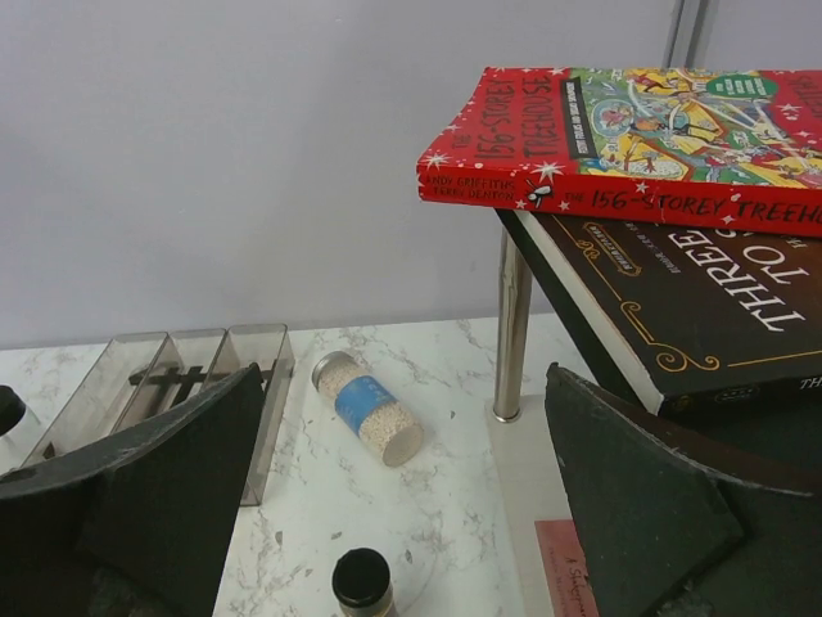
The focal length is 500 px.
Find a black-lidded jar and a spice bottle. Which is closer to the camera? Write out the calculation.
Black-lidded jar: pixel (361, 581), depth ≈ 34.7 cm
Spice bottle: pixel (366, 405), depth ≈ 53.8 cm
Compare the depths: 34.7 < 53.8
Closer to the camera: black-lidded jar
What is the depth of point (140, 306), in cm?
72.3
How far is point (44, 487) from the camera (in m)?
0.07
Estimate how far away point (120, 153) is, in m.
0.59
